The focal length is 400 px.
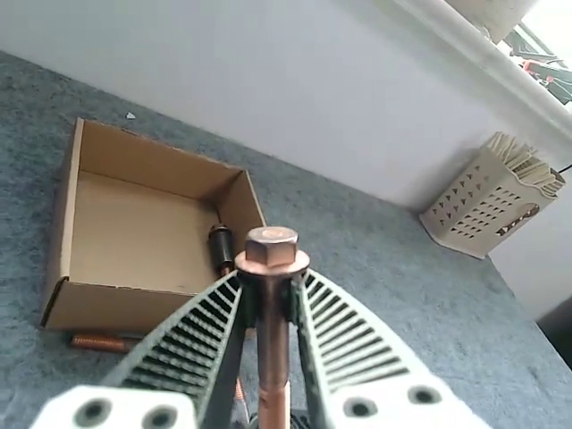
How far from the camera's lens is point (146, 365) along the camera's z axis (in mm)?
84

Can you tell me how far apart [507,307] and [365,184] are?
296 millimetres

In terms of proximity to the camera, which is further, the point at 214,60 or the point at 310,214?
the point at 310,214

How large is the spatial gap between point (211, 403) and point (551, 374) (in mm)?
642

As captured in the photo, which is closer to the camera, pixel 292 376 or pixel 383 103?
pixel 292 376

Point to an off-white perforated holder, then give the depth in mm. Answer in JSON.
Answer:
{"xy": [487, 202], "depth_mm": 609}

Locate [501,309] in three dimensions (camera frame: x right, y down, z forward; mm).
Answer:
(332, 145, 621)

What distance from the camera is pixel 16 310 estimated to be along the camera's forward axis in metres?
0.238

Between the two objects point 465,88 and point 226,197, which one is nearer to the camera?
point 226,197

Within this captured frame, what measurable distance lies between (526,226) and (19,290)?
0.827 metres

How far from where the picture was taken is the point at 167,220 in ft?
1.168

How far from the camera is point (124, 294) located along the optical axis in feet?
0.764

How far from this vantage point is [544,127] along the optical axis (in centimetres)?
63.2

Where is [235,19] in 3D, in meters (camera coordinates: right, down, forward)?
(-0.052, -0.204, 0.423)

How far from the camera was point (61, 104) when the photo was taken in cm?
39.0

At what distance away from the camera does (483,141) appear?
2.050ft

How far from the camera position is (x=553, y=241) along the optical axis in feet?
2.763

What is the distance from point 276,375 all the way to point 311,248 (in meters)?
0.337

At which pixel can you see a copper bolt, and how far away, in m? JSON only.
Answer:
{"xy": [273, 333], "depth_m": 0.114}
